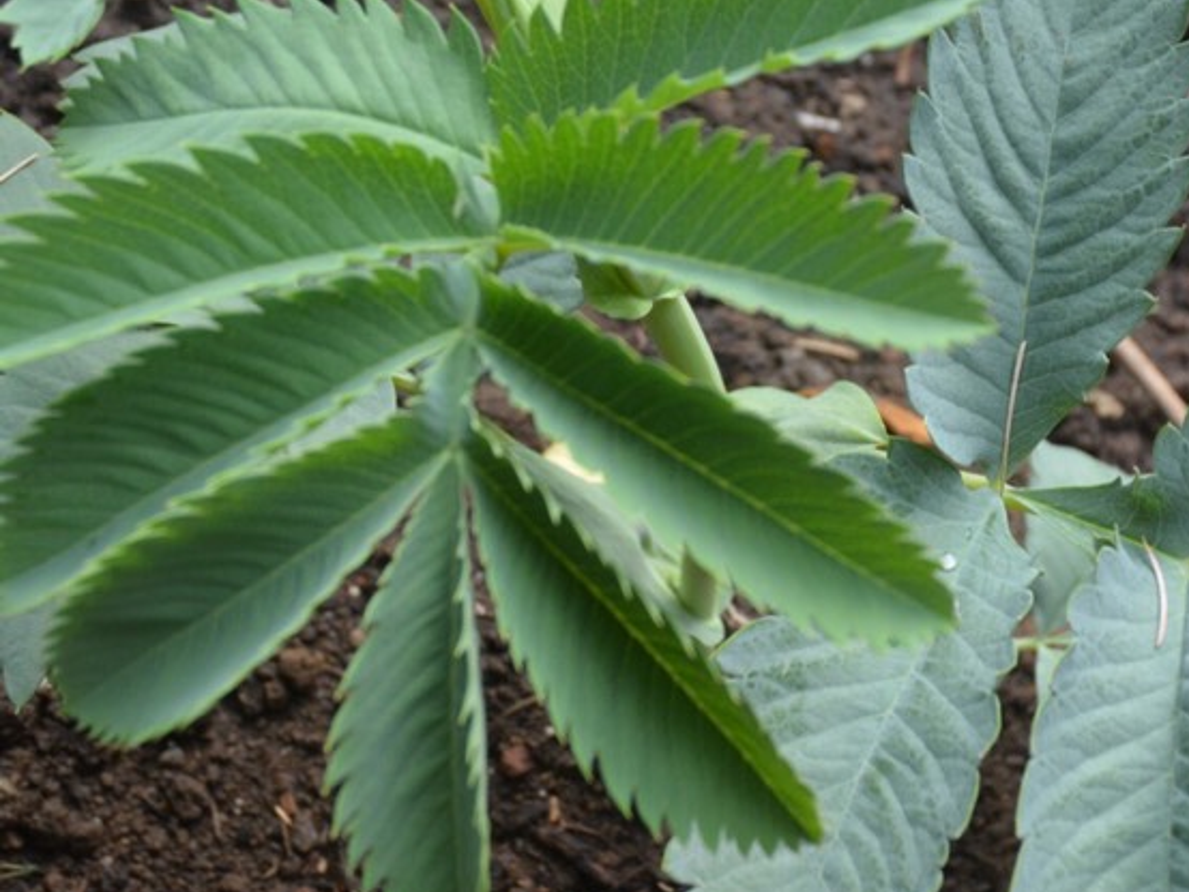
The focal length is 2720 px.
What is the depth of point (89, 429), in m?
0.30
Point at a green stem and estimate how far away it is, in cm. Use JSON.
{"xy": [705, 372], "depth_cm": 37.8}
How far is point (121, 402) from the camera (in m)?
0.30
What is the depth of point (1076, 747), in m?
0.35
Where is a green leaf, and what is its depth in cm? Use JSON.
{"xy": [1151, 888], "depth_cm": 34.4}
